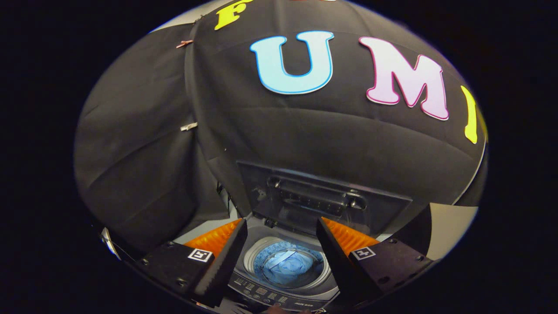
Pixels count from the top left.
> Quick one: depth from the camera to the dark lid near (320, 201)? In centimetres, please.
23
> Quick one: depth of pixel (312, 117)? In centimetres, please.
49
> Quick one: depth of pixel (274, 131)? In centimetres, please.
60
